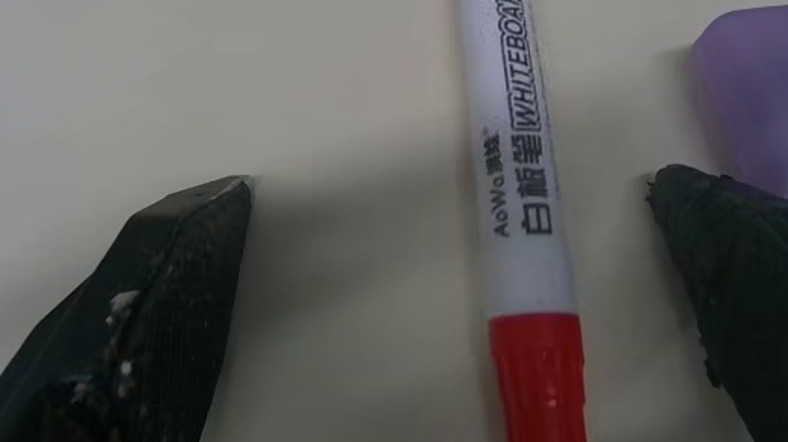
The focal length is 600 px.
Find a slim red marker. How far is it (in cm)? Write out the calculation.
Position in the image: (533, 311)
Opposite edges: (477, 183), (554, 175)
Apparent span = sqrt((554 - 477)^2 + (183 - 175)^2) = 77 px
True span ≈ 1.2 cm
Distance from the camera = focal length * true span / apparent span = 600 * 1.2 / 77 = 9.4 cm
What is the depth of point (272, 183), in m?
0.111
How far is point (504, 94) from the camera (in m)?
0.103
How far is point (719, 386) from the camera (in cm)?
9.5
